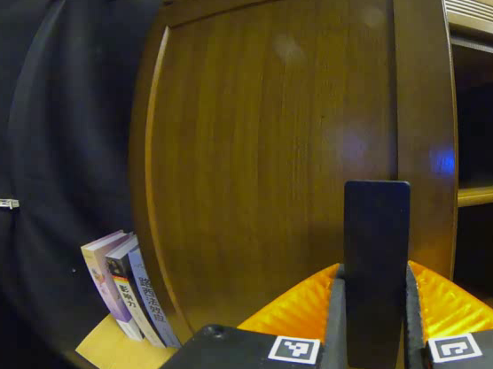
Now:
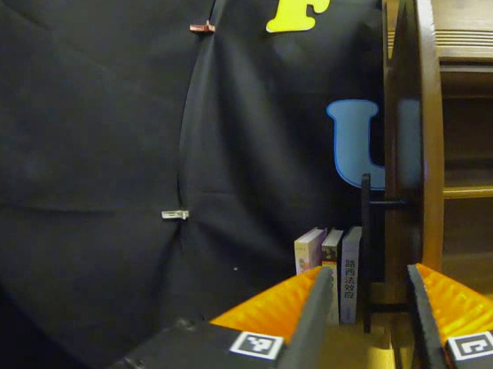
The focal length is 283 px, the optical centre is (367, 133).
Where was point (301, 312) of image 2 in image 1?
on the gripper
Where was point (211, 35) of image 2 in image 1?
out of view
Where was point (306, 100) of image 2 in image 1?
[126, 72]
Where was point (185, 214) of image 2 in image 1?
[15, 203]
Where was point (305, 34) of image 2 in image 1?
out of view
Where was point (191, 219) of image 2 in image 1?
[21, 209]
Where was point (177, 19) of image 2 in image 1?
out of view
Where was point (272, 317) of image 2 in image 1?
on the gripper
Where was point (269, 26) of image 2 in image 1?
out of view
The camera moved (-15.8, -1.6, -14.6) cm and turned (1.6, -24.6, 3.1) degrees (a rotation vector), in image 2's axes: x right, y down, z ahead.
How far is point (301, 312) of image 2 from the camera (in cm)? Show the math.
Match in image 1: it moves with the camera, so can't triangulate
Estimated depth ≈ 8.8 cm
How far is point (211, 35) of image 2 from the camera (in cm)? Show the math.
Match in image 1: out of view, so can't triangulate
Estimated depth ≈ 88.8 cm
